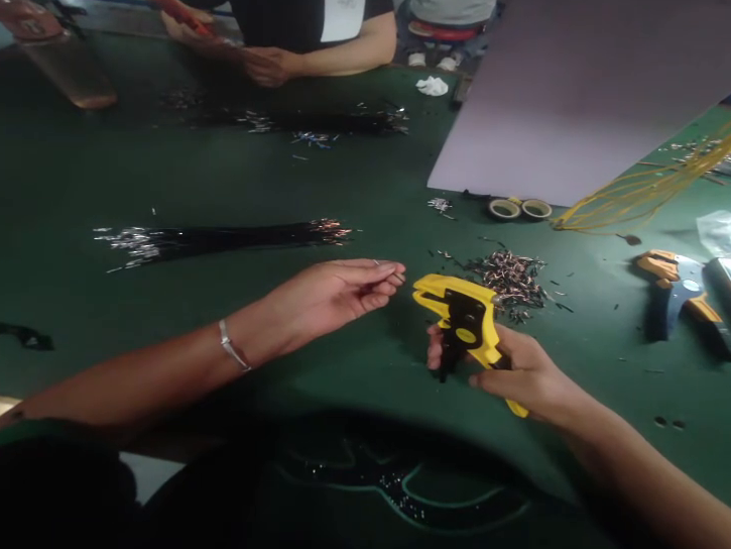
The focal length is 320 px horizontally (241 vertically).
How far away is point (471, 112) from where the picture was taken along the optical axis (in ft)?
1.132

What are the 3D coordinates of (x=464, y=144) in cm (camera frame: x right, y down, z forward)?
(13.0, -22.7, 39.9)

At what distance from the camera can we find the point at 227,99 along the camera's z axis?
0.567 m

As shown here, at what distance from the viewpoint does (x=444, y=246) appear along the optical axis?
442mm

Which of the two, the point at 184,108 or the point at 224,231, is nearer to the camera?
the point at 224,231

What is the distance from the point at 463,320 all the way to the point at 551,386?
8.8 cm

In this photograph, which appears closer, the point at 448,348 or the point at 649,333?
the point at 448,348

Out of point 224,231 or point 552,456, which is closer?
point 552,456

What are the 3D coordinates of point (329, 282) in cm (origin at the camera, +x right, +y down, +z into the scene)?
(-3.2, 0.7, 28.4)

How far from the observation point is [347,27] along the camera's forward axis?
0.580 feet

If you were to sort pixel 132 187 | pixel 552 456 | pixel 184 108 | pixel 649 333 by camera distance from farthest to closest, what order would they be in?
pixel 184 108 → pixel 132 187 → pixel 649 333 → pixel 552 456

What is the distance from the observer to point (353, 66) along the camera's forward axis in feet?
2.034

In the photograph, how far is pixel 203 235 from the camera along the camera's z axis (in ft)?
1.391

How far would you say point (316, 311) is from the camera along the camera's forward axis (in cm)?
27.7

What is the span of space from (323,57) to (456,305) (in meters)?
0.724

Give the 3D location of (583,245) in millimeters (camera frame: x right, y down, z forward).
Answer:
(312, -58, 465)

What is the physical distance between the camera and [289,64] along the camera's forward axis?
1.866 feet

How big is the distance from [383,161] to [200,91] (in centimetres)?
43.3

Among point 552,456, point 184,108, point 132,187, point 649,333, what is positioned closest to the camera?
point 552,456

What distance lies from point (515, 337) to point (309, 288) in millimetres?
187

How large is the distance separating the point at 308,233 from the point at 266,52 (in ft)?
1.583

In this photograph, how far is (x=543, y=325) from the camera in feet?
1.323

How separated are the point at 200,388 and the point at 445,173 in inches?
17.72
